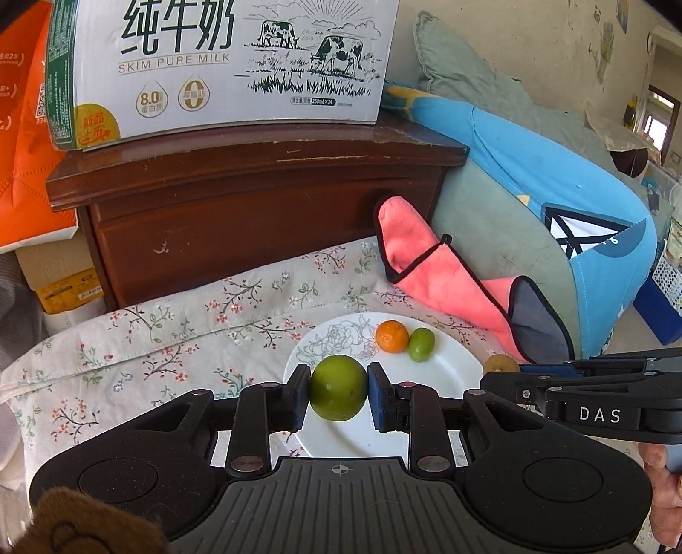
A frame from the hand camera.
To be centred horizontally in the shot, must the white plate at [453, 370] move to the right or to the left? left
Is the orange at [391, 337] narrow enough to fit between fingers with a 2.2 centimetres opening? no
Tell me the move, in the camera's own directions (left/right, up/down, forward/back), that brings the white plate at [453, 370] to where the orange at [391, 337] is. In centimetres, please. left: 6.7 centimetres; up: 3.6 centimetres; back: 0.5 centimetres
